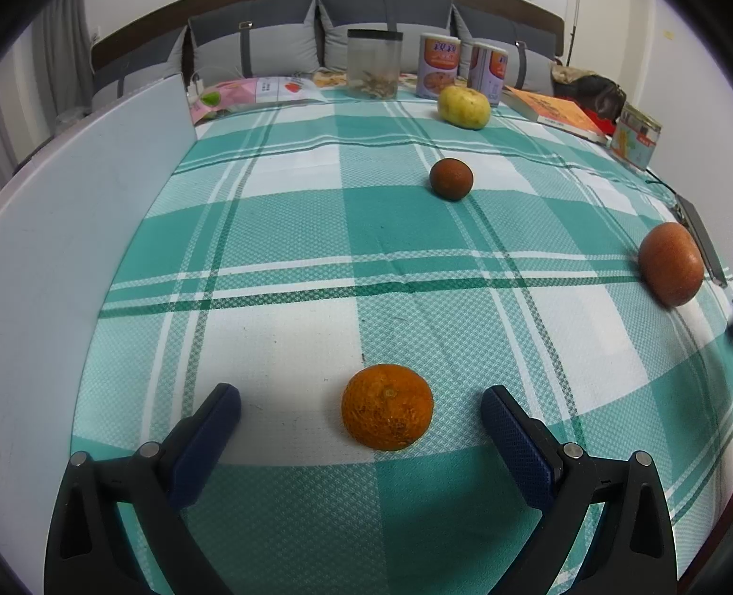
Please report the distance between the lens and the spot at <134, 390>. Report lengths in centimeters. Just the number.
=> 10.6
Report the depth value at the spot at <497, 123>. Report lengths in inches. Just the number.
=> 13.5
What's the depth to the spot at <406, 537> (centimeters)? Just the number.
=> 7.8
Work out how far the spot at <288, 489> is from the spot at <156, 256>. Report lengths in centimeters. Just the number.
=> 16.8
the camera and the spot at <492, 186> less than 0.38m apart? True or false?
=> true
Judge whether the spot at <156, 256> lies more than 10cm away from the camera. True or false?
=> true
